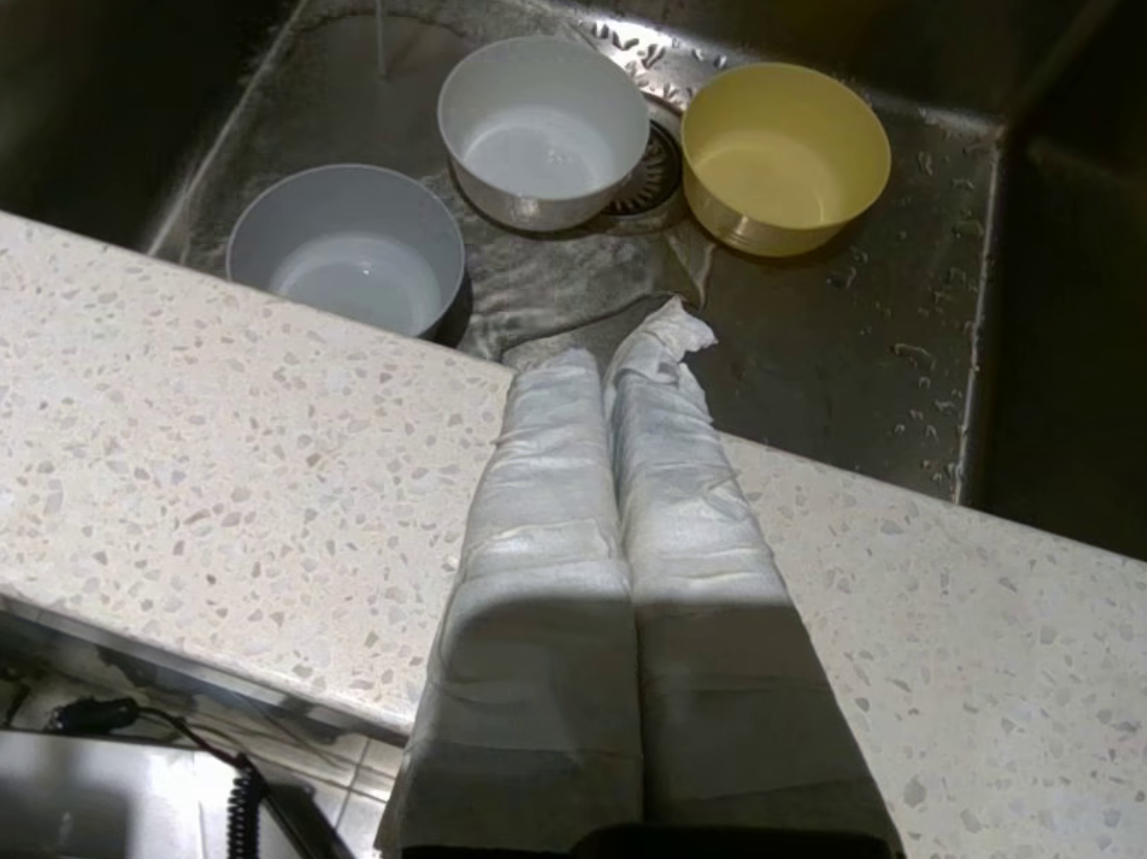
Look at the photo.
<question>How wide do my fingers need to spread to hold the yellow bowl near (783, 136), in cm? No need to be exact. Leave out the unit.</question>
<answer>12</answer>
